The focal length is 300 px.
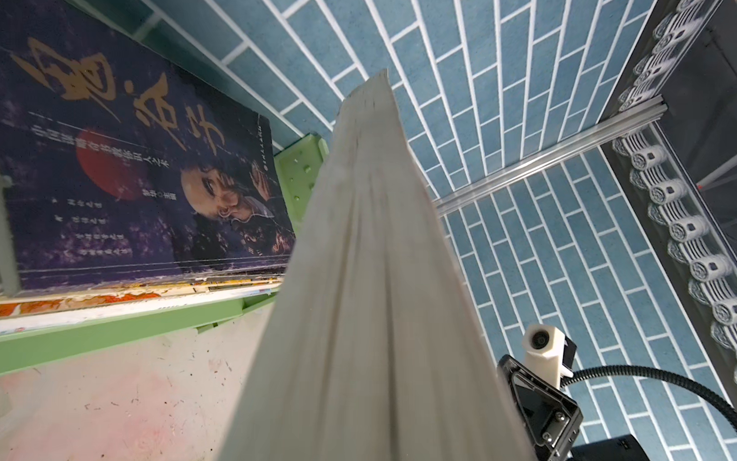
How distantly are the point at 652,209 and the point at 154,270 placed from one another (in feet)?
2.79

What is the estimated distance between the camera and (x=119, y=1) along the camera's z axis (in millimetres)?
288

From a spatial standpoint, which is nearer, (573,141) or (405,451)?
(405,451)

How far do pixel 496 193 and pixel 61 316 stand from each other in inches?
31.32

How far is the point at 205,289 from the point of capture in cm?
24.8

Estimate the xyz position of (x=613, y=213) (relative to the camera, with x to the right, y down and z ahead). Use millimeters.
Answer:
(537, -32, 657)

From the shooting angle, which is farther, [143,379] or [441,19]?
[143,379]

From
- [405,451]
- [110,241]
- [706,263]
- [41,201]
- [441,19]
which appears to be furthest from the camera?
[706,263]

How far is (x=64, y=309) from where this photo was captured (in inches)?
6.11

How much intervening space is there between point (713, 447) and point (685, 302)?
247 millimetres

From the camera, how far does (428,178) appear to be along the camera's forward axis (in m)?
0.70

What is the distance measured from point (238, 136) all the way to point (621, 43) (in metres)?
0.57

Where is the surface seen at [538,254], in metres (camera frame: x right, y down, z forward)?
(0.400, 0.056, 0.703)

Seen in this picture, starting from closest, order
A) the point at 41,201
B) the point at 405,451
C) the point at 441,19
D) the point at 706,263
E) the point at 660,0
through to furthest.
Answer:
1. the point at 405,451
2. the point at 41,201
3. the point at 441,19
4. the point at 660,0
5. the point at 706,263

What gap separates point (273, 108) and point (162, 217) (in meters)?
0.27

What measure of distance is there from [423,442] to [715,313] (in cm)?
81.9

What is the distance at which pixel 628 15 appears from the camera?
441 mm

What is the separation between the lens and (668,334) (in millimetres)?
567

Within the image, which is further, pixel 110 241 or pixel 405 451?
pixel 110 241

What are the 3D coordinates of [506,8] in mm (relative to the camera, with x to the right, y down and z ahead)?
(164, -242, 386)

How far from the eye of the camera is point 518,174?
75.0cm

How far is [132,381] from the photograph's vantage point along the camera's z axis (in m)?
0.44

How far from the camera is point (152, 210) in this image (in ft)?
0.64
